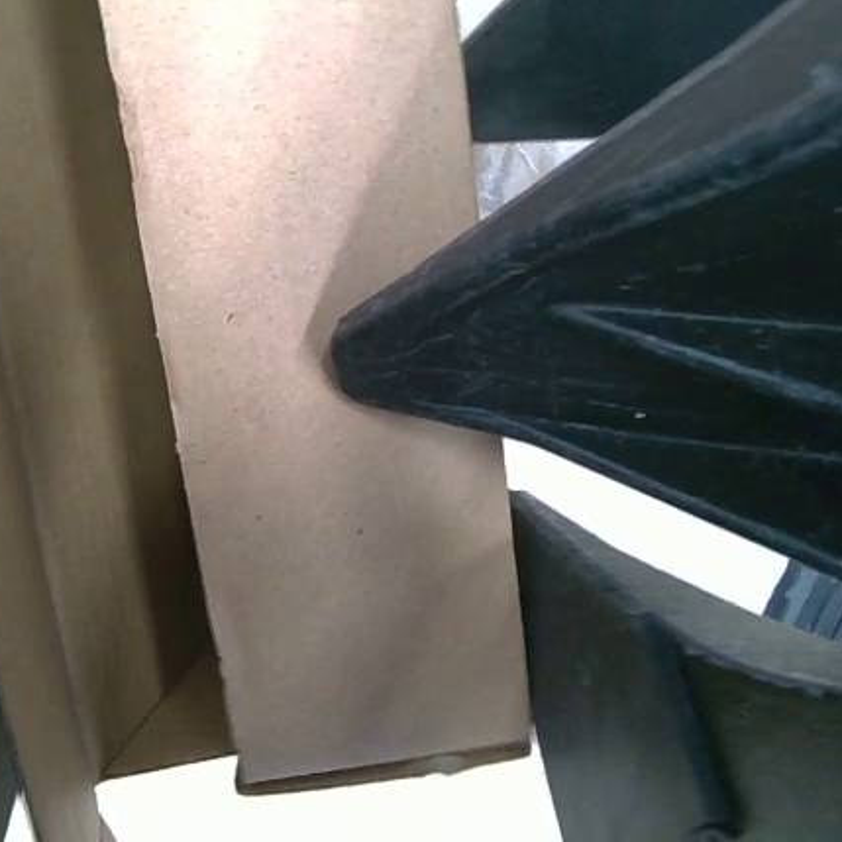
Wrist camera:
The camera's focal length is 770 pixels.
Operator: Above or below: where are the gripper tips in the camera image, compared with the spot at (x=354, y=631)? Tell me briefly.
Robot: The gripper tips appear above the spot at (x=354, y=631) in the camera image.
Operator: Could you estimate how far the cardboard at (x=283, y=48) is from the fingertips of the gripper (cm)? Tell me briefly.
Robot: roughly 8 centimeters
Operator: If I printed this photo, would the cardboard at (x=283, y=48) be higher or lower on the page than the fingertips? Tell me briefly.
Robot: In the photo, the cardboard at (x=283, y=48) appears higher than the fingertips.
